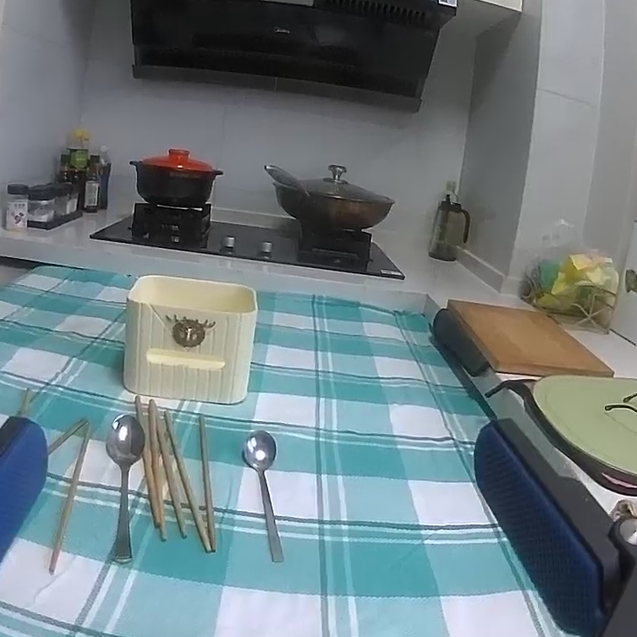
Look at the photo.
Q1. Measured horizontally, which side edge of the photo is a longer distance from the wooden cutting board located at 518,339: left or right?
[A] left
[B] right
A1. A

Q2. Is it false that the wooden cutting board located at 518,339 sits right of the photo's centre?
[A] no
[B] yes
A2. A

